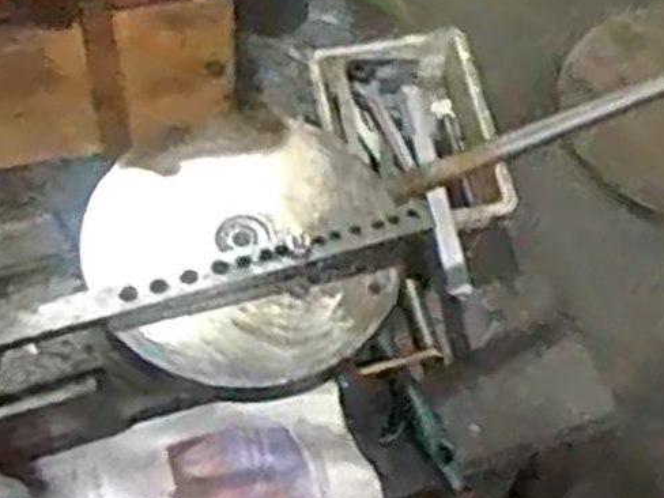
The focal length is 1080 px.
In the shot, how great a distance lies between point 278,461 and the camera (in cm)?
67.9

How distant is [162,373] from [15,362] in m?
0.097

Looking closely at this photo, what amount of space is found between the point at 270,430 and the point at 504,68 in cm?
215.2

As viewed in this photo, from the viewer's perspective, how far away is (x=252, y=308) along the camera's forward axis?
62.1cm

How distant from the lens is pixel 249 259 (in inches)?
24.60

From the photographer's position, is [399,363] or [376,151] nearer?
[399,363]

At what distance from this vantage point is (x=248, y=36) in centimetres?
92.8

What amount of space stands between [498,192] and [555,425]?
0.169 meters

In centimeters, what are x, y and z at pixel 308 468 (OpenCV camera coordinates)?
(-1.5, 13.7, 67.7)

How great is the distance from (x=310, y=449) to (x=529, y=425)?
16.1cm

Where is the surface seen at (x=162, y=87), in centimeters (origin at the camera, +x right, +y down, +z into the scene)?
(-12.5, -11.9, 78.8)

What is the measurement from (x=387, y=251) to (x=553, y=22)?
84.50 inches

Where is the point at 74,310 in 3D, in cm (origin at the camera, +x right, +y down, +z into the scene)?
(-14.5, 3.5, 60.0)

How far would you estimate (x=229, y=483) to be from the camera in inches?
26.60

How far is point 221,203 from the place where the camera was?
65.9 centimetres

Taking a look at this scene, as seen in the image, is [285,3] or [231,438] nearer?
[231,438]

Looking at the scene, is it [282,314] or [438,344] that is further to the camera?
[438,344]

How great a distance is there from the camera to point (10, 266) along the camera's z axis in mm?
660

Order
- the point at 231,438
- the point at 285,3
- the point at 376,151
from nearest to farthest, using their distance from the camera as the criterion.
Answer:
the point at 231,438, the point at 376,151, the point at 285,3

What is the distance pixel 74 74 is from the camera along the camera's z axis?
75.4 cm

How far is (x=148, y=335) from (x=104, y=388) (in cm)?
4.2

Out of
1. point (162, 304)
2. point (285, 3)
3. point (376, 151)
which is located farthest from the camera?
point (285, 3)

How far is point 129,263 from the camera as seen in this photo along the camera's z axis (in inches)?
24.68
